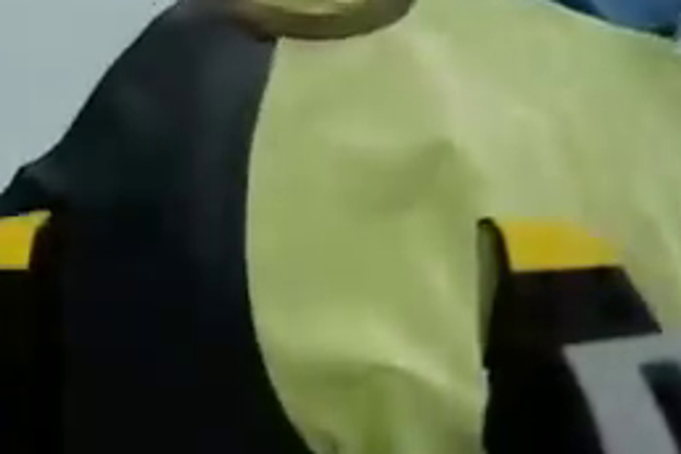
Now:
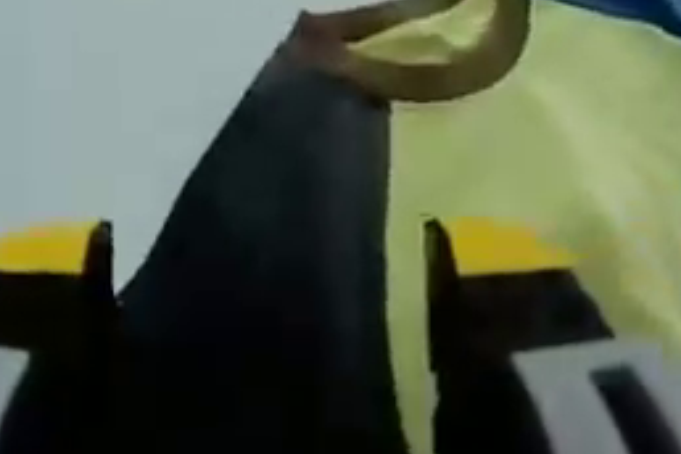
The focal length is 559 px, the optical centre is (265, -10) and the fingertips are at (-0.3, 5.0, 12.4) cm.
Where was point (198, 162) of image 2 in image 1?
[102, 79]
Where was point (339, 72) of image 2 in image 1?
[236, 14]
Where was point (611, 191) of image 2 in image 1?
[479, 137]
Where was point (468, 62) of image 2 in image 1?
[355, 14]
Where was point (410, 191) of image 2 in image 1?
[281, 106]
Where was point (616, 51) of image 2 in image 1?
[507, 18]
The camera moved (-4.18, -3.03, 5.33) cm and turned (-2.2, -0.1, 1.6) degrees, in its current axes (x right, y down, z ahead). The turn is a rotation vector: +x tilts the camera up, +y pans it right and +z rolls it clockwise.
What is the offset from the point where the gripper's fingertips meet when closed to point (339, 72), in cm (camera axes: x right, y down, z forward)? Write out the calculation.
In image 1: (236, 14)
Lens distortion: small
Corrected for the turn = (236, 14) rotated by (2.2, 0.1, -1.6) degrees = (237, -7)
Parallax in x = 237 − 339 = -102 px
Pixels from centre = 237 − 265 = -28 px
Depth = (focal length × move right − pixels from centre × move ahead) ÷ parallax = (559 × (-4.18) − (-28) × 5.33) ÷ (-102) = (-2336.62 − (-149.24)) ÷ (-102) = -2187.38 ÷ (-102) = 21.4 cm
Right of the camera = (x − centre x) × depth ÷ focal length = (339 − 265) × 21.4 ÷ 559 = 2.8 cm
Down from the camera = (y − centre y) × depth ÷ focal length = (72 − (-10)) × 21.4 ÷ 559 = 3.1 cm
Offset = (right, down, depth) − fingertips = (2.8, 3.1, 21.4) − (-0.3, 5.0, 12.4) = (3.1, -1.9, 9.0) cm
Between the fingers? no
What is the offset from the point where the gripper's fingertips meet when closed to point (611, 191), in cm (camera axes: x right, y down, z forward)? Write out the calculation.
In image 1: (479, 137)
Lens distortion: too large to triangulate
Depth by eye ≈ 18.4 cm
Right of the camera ≈ 14.0 cm
Down from the camera ≈ 8.1 cm
Offset = (right, down, depth) − fingertips = (14.0, 8.1, 18.4) − (-0.3, 5.0, 12.4) = (14.3, 3.1, 6.0) cm
Between the fingers? no
